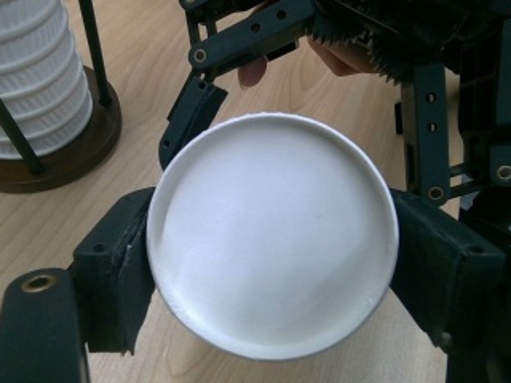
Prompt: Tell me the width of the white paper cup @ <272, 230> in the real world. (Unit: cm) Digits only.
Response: 5.6

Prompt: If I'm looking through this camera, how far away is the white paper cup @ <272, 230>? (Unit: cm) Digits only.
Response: 8.0

